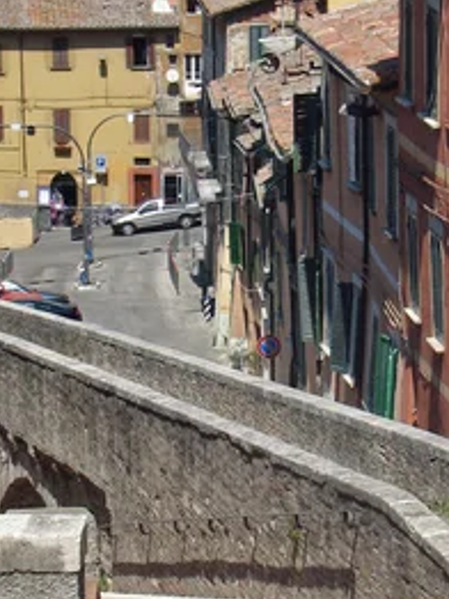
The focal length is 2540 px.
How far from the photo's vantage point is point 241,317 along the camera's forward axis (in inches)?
2194

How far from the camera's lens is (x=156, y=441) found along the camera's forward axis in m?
24.3

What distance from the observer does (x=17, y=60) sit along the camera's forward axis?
8054 cm

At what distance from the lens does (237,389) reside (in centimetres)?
2525

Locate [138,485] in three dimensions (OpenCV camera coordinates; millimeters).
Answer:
(-852, 1836, 25136)

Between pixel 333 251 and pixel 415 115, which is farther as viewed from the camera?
pixel 333 251

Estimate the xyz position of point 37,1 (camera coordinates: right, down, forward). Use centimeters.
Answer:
(-585, -932, 8055)

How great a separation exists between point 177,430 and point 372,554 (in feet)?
16.0

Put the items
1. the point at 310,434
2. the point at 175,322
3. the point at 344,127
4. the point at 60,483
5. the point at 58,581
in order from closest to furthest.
1. the point at 58,581
2. the point at 310,434
3. the point at 60,483
4. the point at 344,127
5. the point at 175,322

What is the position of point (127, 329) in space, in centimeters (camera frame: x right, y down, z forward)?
(-231, 71, 6051)

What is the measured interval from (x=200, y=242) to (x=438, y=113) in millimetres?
43437

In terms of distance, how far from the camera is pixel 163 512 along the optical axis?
2441cm

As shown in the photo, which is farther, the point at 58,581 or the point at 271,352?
the point at 271,352

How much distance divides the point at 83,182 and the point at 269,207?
88.2 ft

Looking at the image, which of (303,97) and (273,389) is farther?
(303,97)

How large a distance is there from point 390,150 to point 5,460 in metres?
7.97

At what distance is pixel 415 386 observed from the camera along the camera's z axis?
33.5m

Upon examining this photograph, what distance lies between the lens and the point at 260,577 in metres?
21.7

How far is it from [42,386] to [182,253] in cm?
4436

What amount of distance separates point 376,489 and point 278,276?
29.5m

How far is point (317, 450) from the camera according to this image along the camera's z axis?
2340 cm

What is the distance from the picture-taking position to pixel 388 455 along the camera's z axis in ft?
71.8

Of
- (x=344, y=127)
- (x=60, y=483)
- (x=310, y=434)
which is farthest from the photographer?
(x=344, y=127)
